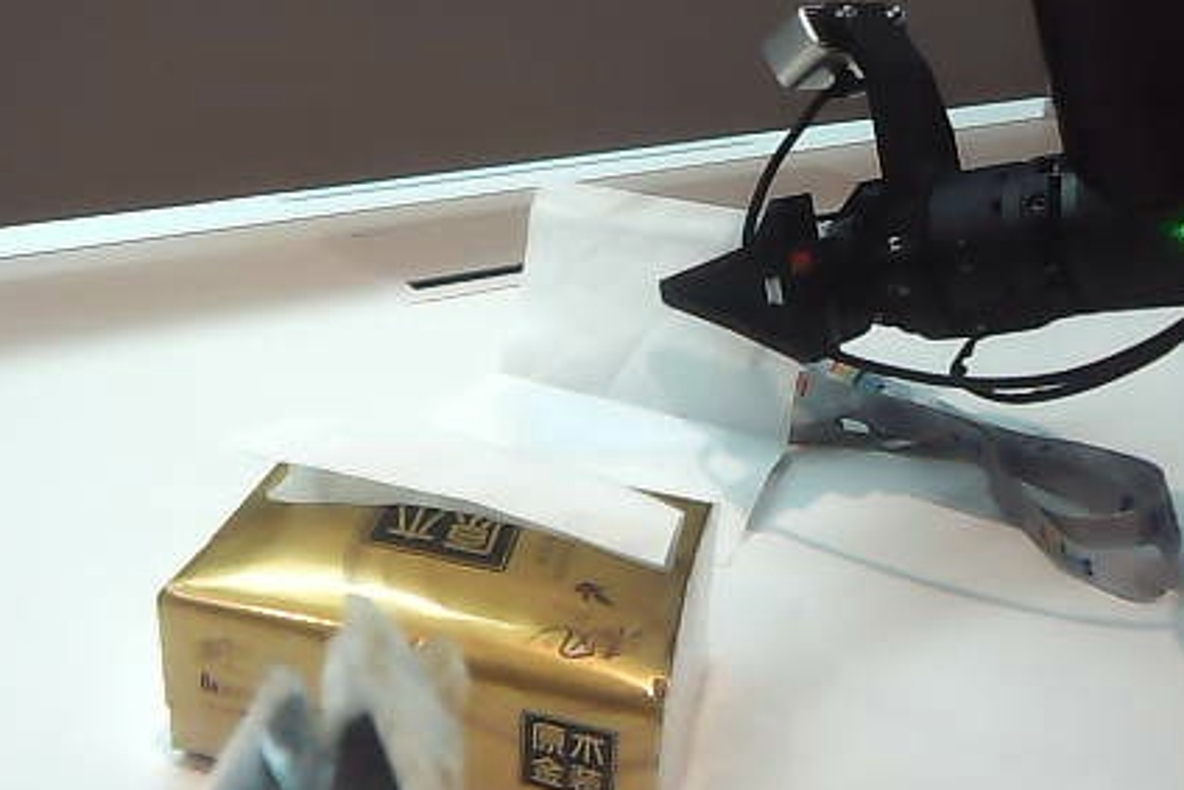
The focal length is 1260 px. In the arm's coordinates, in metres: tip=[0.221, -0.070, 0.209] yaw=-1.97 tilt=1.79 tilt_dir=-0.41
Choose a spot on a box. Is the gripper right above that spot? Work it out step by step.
Box: pixel (431, 657)
Where the gripper would land: below the image
Offset right in the image: about 0.004 m
Offset up in the image: about 0.193 m
Image right, in the arm's axes = (cos(yaw), sin(yaw)) = (cos(-1.97), sin(-1.97)) = (-0.389, -0.921)
Image up, in the arm's axes = (-sin(yaw), cos(yaw)) = (0.921, -0.389)
Move = offset right * image right + offset up * image up = 0.004 * (-0.389, -0.921) + 0.193 * (0.921, -0.389) = (0.176, -0.079) m
Target = tip + move = (0.221, -0.070) + (0.176, -0.079) = (0.397, -0.149) m
Length of the move = sqrt(0.176^2 + (-0.079)^2) = 0.193 m
Lined up (within 0.02 m)? 0.193 >= 0.02, so no
